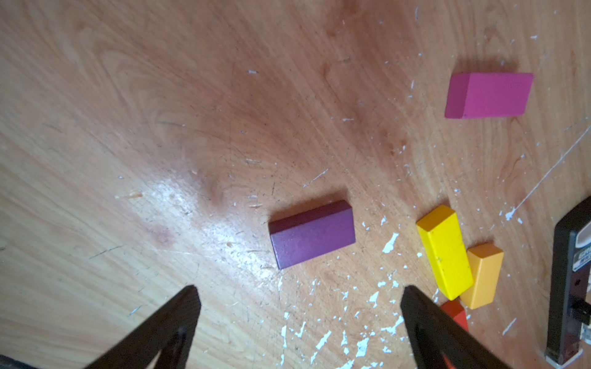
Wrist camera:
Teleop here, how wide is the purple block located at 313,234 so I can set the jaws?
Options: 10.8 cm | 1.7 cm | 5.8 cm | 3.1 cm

3.1 cm

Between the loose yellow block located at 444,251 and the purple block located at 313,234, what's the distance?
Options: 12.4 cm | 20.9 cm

12.4 cm

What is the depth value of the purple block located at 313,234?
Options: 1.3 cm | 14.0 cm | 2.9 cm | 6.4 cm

14.0 cm

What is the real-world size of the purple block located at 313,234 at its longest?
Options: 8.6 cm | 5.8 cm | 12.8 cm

5.8 cm

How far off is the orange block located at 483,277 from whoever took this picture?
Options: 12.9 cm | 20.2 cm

20.2 cm

